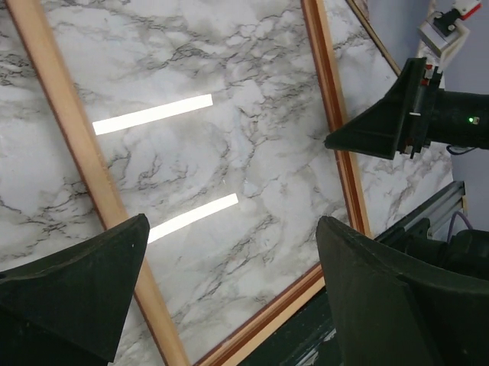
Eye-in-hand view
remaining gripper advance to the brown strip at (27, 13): 14 cm.
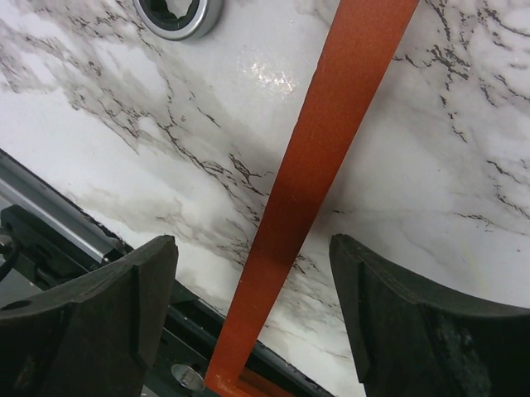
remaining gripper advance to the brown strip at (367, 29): 2 cm.
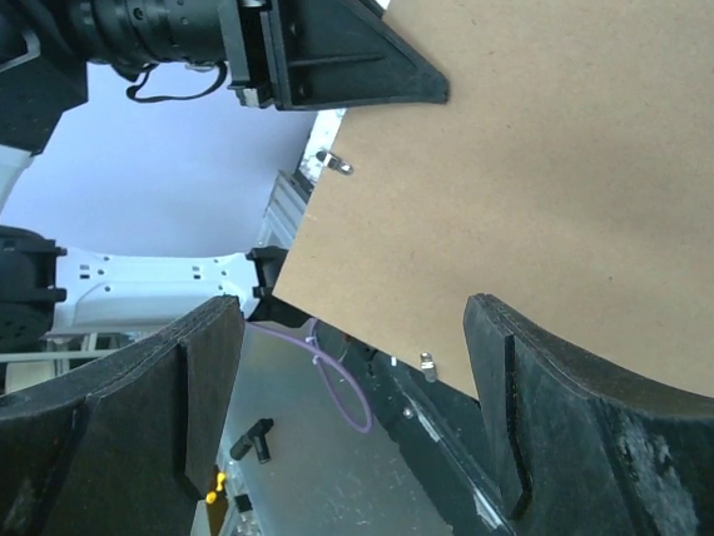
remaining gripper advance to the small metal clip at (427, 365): 5 cm.
